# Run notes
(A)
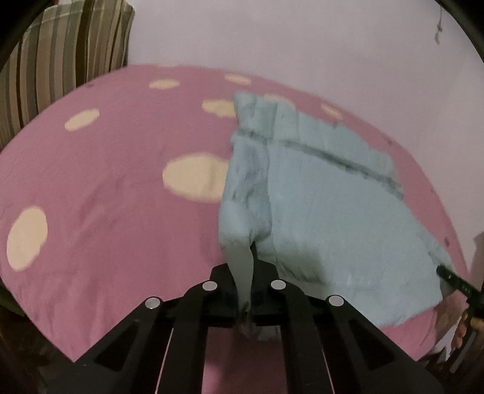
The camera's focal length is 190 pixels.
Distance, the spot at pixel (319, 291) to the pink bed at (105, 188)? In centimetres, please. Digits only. 27.6
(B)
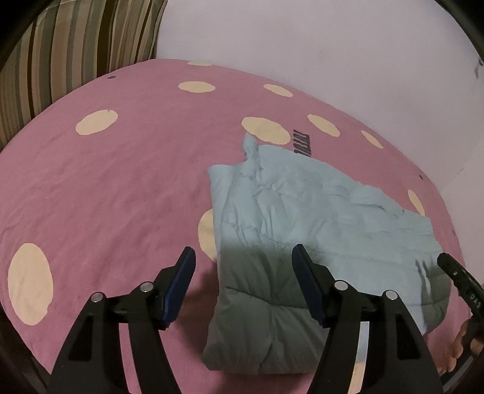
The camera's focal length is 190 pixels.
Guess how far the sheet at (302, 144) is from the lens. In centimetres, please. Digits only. 37.0
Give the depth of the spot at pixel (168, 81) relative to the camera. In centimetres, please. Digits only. 43.1
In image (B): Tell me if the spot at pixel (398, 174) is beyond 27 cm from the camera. Yes
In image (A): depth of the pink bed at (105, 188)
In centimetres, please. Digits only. 19.2
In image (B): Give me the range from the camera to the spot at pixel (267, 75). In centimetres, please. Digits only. 64.3
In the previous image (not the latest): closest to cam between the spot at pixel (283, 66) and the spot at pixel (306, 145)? spot at pixel (306, 145)
